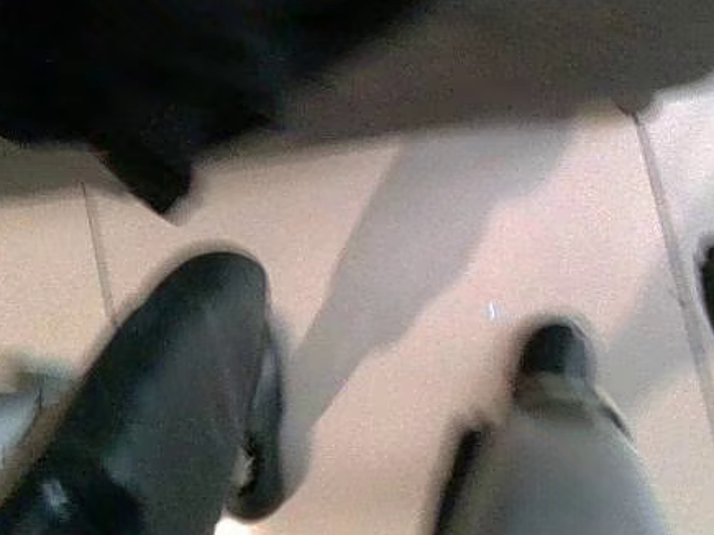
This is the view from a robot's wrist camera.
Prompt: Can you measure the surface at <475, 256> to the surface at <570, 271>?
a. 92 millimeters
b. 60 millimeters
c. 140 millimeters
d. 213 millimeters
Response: a

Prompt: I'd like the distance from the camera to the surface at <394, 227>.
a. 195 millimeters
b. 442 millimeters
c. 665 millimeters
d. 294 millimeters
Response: c

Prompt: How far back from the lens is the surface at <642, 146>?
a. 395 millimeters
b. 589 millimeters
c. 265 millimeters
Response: b

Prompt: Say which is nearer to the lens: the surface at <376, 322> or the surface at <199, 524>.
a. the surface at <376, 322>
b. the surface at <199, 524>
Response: b

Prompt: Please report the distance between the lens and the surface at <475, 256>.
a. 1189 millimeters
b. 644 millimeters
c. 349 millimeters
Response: b

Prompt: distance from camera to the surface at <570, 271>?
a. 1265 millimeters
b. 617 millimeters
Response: b

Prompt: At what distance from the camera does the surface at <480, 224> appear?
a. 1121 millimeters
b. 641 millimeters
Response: b

